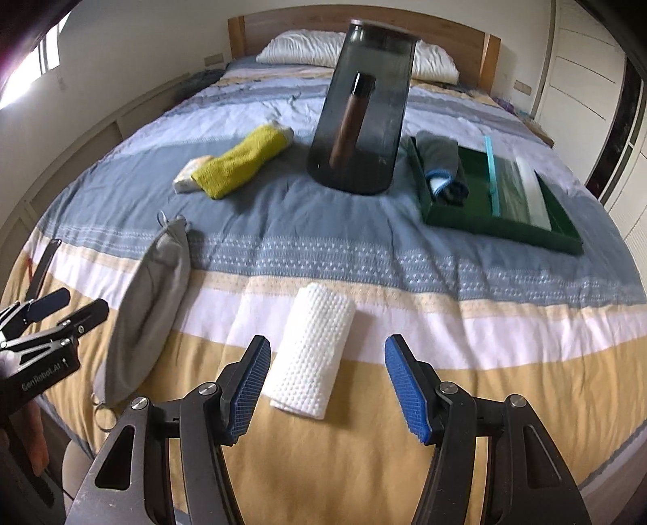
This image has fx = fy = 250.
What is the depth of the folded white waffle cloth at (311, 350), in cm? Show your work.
True span ≈ 4.9 cm
Edges: (281, 340), (340, 361)
Span in pixels = √((340 − 281)² + (361 − 340)²) = 63 px
Depth = focal length × true span ÷ span in pixels = 250 × 4.9 ÷ 63 = 19.4 cm
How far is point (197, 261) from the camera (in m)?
0.26
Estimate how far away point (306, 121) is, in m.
0.50
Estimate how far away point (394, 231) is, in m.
0.29
